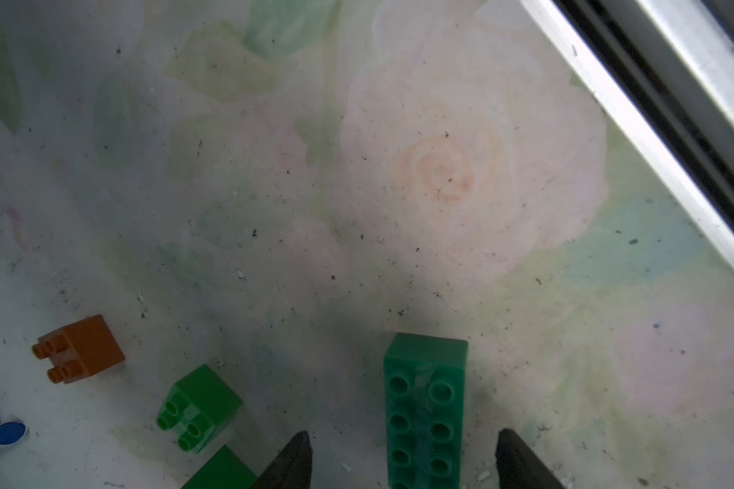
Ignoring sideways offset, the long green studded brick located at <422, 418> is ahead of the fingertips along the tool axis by one centimetre.
